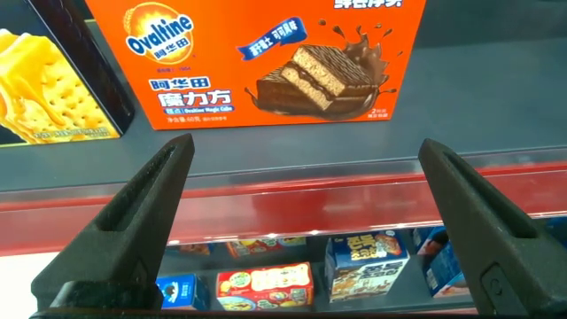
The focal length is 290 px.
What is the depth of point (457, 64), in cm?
23.1
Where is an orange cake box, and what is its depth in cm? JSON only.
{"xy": [252, 62], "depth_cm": 16.6}
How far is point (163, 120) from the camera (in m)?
0.198
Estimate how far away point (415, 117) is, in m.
0.197
